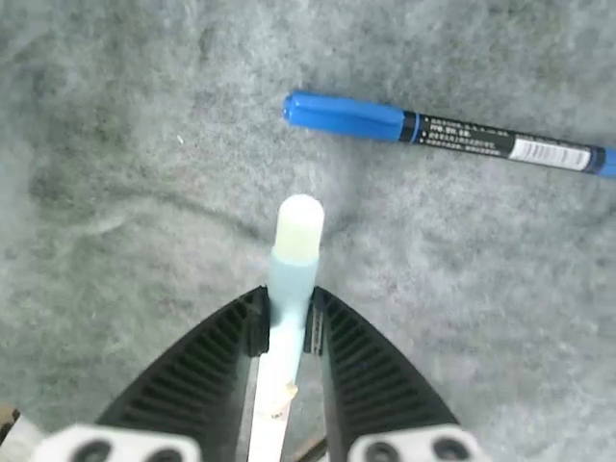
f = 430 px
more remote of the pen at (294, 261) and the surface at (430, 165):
The surface at (430, 165)
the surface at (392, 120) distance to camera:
15.5 cm
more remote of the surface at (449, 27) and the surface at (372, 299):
The surface at (372, 299)
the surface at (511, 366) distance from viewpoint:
22.0 cm
